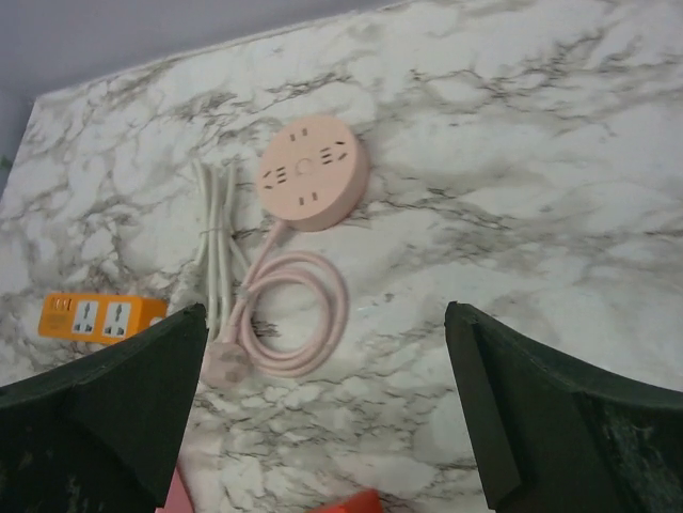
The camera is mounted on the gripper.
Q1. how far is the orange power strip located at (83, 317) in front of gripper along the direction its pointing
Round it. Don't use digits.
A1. Fifteen centimetres.

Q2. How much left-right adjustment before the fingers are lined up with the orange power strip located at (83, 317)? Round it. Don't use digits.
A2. Left twenty-seven centimetres.

